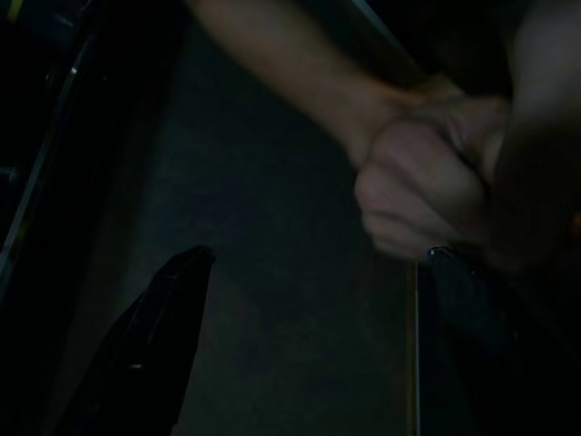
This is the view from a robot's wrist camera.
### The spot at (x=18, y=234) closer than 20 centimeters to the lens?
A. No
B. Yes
A

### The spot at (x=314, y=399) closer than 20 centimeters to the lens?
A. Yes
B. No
B

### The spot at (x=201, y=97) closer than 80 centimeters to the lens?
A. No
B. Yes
B

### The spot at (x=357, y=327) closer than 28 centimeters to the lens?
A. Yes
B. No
B

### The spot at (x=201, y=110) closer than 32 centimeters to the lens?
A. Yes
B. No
B

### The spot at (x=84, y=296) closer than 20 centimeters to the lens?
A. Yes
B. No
B

